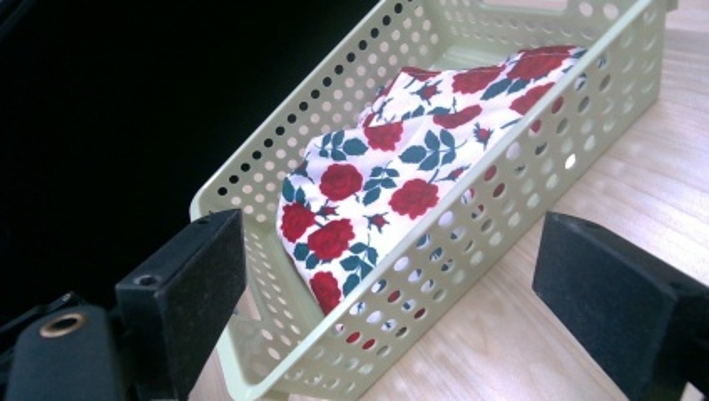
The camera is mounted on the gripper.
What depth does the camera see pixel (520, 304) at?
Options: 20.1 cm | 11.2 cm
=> 20.1 cm
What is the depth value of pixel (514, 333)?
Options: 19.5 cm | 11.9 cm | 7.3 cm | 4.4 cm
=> 19.5 cm
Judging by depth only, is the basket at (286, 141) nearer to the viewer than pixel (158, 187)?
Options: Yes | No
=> Yes
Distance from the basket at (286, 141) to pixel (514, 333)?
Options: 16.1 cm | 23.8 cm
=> 23.8 cm
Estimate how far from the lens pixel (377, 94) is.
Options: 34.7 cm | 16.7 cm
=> 34.7 cm
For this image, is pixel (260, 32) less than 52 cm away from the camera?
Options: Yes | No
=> No
